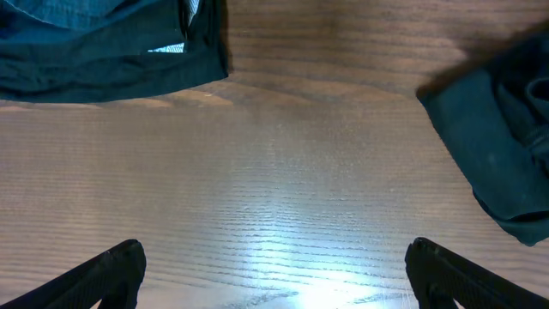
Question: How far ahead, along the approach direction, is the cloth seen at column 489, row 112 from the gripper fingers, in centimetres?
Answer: 14.7 centimeters

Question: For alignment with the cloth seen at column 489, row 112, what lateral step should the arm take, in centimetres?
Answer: right 17.4 centimeters

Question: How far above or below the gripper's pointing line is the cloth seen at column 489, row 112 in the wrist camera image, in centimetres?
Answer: up 0.5 centimeters

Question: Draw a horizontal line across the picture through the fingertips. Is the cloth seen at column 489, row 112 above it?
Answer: yes

